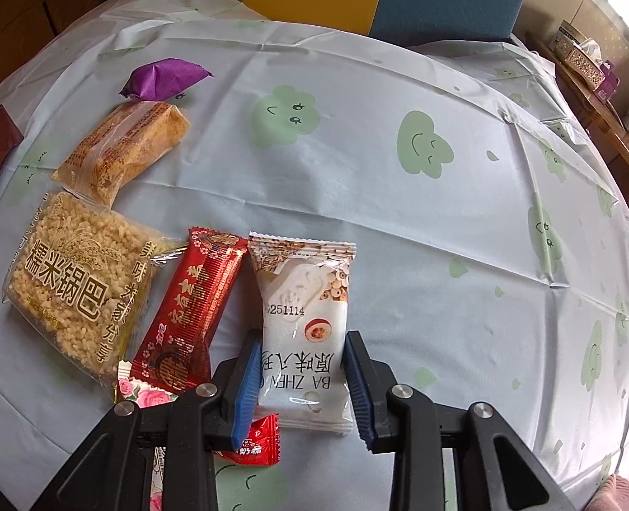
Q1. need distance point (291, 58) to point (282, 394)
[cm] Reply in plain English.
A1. In the real scene, point (291, 58) and point (282, 394) are separated by 25 centimetres, point to point.

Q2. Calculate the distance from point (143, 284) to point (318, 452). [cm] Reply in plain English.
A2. The vector from point (143, 284) to point (318, 452) has a length of 11 centimetres.

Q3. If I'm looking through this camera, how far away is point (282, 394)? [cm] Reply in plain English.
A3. Judging by eye, point (282, 394) is 10 centimetres from the camera.

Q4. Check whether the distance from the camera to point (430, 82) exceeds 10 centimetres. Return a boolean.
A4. true

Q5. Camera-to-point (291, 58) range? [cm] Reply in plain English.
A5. The estimated depth of point (291, 58) from the camera is 20 centimetres.

